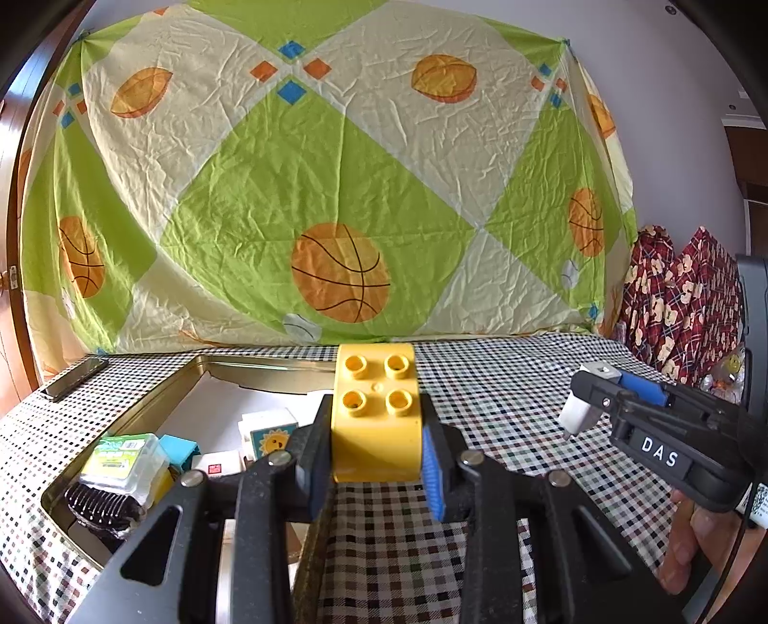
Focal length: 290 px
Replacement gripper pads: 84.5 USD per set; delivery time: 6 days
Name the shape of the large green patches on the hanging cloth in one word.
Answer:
Diamond
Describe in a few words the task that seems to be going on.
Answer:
Picking up a toy block
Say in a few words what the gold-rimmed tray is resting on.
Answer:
A checkered cloth
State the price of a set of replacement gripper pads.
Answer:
84.5 USD
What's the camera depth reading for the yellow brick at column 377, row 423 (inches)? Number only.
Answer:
4
